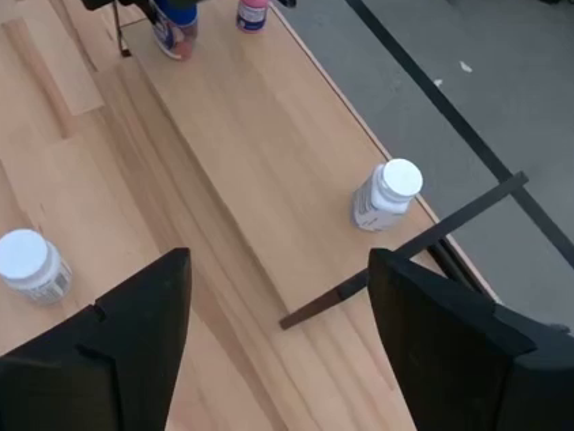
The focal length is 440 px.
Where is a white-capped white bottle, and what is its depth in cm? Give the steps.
Position in the image: (384, 197)
Opposite edges: (367, 180), (404, 211)
Apparent size = √((404 − 367)² + (211 − 180)²) = 48 px
True size ≈ 4.6 cm
Depth = focal length × true size ÷ apparent size = 440 × 4.6 ÷ 48 = 42.2 cm
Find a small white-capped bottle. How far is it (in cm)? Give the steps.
Position in the image: (30, 265)
Opposite edges: (14, 288), (50, 244)
Apparent size = √((50 − 14)² + (288 − 244)²) = 57 px
True size ≈ 4.7 cm
Depth = focal length × true size ÷ apparent size = 440 × 4.7 ÷ 57 = 36.3 cm
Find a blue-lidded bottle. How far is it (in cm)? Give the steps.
Position in the image: (174, 29)
Opposite edges: (158, 19), (196, 19)
Apparent size = 196 − 158 = 38 px
True size ≈ 4.1 cm
Depth = focal length × true size ÷ apparent size = 440 × 4.1 ÷ 38 = 47.5 cm
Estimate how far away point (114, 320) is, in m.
0.07
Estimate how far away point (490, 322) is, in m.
0.07
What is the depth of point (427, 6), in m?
1.97
